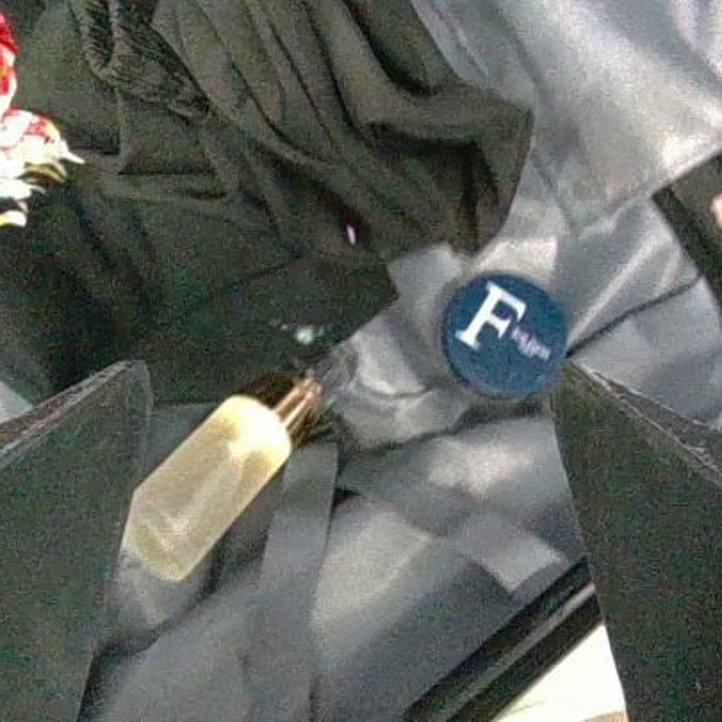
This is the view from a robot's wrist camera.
> In a per-half count of items, which half's total, left or right, does the pale yellow bottle seen at <209, 480> not add to?
right
> To get rid of the pale yellow bottle seen at <209, 480> with a single half-width crop, which side should I cut away, left or right?
left
